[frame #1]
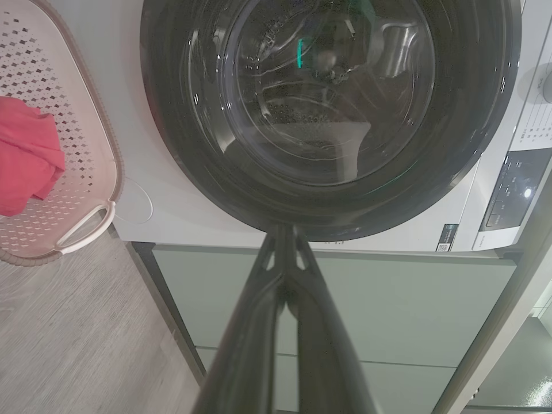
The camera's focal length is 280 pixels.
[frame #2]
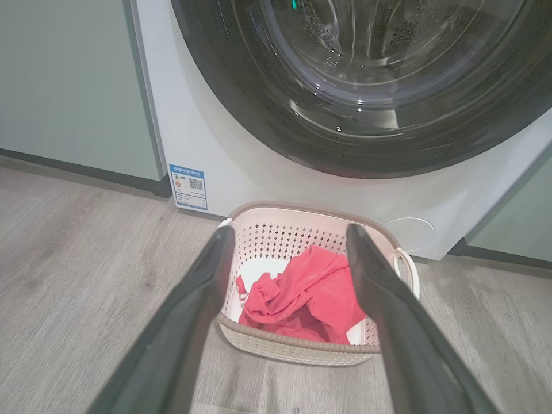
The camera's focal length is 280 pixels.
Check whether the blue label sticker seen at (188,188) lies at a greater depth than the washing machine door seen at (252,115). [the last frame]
yes

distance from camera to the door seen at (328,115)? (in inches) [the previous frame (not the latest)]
Looks like 18.4 in.

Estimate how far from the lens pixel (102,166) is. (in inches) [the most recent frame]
24.7 in.

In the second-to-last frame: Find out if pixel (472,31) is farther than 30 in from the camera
no

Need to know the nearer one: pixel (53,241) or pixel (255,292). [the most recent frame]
Pixel (255,292), it seems.

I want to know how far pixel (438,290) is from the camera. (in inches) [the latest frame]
23.5 in, roughly.

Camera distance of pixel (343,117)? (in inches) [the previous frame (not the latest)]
Maybe 18.1 in.

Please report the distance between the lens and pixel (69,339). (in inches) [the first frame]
Close to 22.2 in.

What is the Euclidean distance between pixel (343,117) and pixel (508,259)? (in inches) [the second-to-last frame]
Approximately 17.9 in.

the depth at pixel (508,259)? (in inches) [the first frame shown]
It's 21.0 in away.

